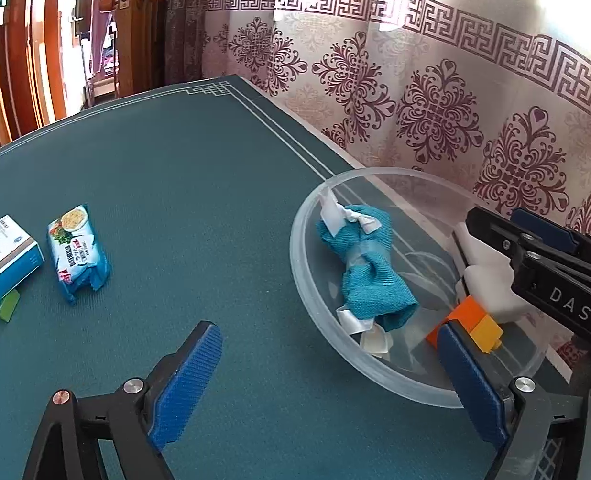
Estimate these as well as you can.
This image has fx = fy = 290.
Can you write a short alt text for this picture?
A robot gripper is open over a dark green table, with one finger reaching into a clear bowl of small items.
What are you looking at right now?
I see a dark green tabletop with a few small packages on the left, a transparent bowl holding a teal bundle and other items on the right, my gripper's fingers in front, and a patterned cloth with a maroon floral design behind.
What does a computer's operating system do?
It manages the computer's hardware and lets other programs run on it.
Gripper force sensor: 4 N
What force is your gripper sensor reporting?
My gripper force sensor reports 4 N.
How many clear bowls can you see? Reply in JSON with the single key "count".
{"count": 1}
I'd like the distance from the camera to the surface at <423, 44>.
10.2 in.
